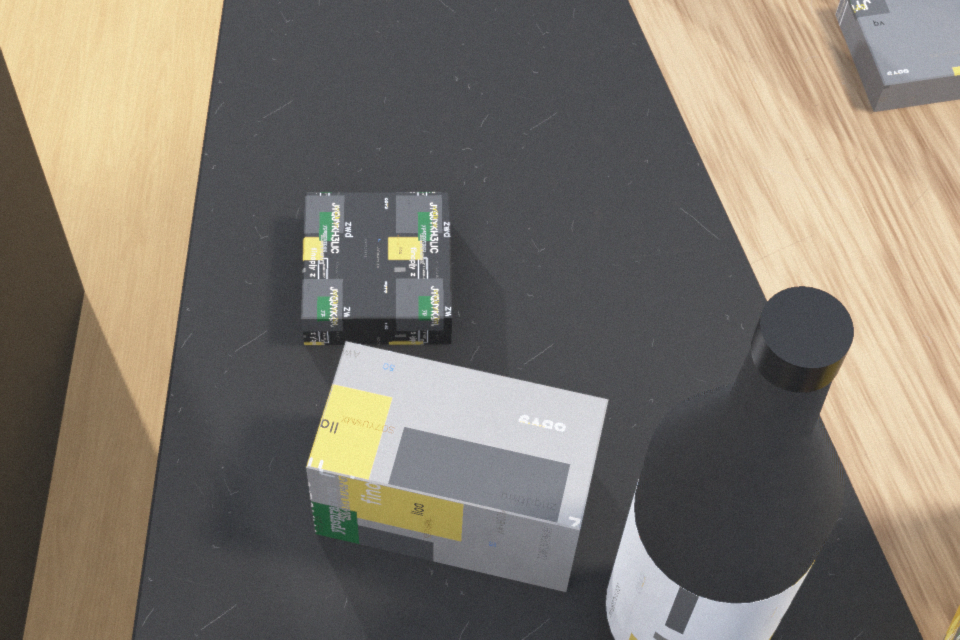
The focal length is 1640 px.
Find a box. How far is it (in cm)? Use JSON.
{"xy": [454, 465], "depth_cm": 73.7}
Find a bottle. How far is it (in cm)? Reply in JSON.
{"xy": [737, 489], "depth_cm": 58.2}
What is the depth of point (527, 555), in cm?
76.4
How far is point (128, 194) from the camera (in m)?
1.622
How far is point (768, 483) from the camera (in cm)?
57.8
